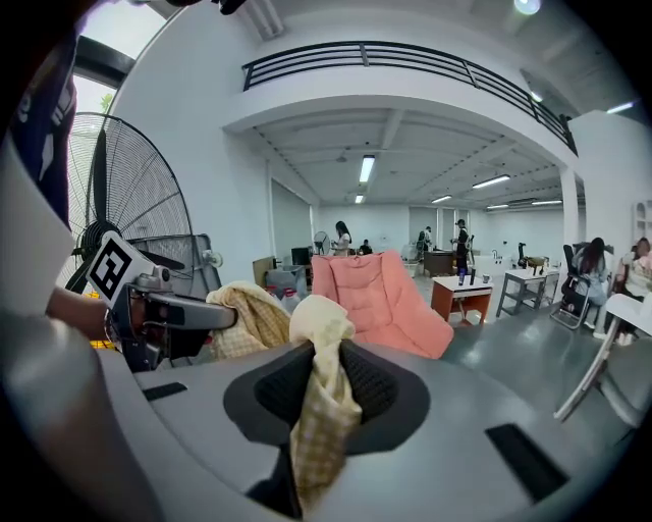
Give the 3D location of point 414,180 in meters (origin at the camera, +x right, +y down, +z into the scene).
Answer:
(2.539, -2.453, 4.000)

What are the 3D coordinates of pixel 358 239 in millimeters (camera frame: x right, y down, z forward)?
(1048, -858, 5659)

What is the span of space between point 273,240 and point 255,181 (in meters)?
1.038

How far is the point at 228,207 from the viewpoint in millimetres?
1578

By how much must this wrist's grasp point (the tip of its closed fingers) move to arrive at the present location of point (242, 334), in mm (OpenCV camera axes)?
(-96, 33, 51)

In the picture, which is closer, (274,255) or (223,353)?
(223,353)

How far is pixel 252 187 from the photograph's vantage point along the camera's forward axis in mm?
2021

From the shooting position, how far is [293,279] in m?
2.262

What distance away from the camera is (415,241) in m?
5.222

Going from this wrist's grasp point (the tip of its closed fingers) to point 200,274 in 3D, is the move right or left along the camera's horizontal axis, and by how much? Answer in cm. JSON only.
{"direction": "left", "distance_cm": 102.6}

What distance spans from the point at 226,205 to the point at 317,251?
3.335 metres

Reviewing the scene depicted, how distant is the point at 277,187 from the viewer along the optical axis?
3.034m

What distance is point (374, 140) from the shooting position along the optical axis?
2182 mm

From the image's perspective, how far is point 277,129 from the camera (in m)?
1.805

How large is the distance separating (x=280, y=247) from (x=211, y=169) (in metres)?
2.085

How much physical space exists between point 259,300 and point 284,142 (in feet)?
9.669

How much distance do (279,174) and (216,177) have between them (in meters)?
1.767

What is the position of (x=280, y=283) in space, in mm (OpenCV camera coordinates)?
(-766, 340, 2305)

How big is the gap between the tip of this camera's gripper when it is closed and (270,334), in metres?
0.101

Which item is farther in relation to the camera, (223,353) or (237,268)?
(237,268)

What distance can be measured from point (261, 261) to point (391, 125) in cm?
272.2

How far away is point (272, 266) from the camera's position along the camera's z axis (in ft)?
8.500

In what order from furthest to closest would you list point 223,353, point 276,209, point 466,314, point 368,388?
point 276,209 > point 466,314 > point 223,353 > point 368,388

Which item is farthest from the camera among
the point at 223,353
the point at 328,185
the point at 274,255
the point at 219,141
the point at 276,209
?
the point at 328,185

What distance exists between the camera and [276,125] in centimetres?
171.0

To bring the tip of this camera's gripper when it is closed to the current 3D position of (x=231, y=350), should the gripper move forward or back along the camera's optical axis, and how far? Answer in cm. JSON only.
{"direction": "forward", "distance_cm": 4.2}

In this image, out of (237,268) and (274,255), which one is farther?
(274,255)
